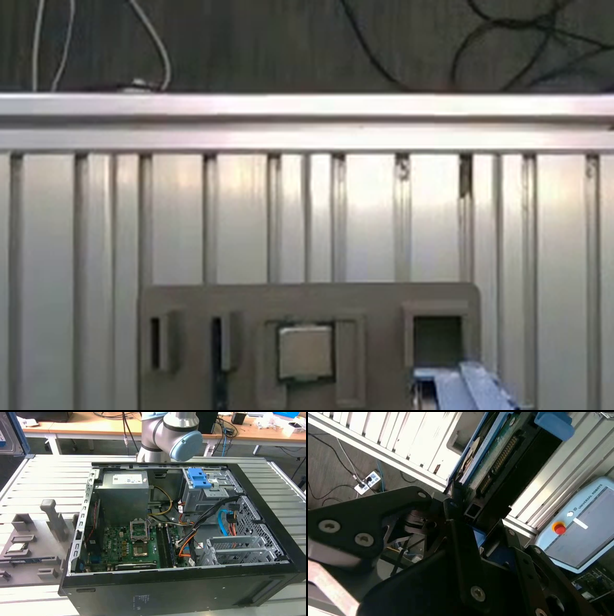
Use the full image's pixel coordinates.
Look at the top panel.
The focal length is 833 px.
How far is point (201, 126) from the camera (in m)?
0.520
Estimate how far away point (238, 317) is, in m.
0.501
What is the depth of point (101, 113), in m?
0.512
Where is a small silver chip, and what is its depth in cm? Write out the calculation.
Location: (305, 354)
Edges: (305, 325), (305, 381)
Apparent span = 381 - 325 = 56 px
True span ≈ 3.4 cm
Distance from the camera = focal length × true span / apparent span = 833 × 3.4 / 56 = 50.6 cm
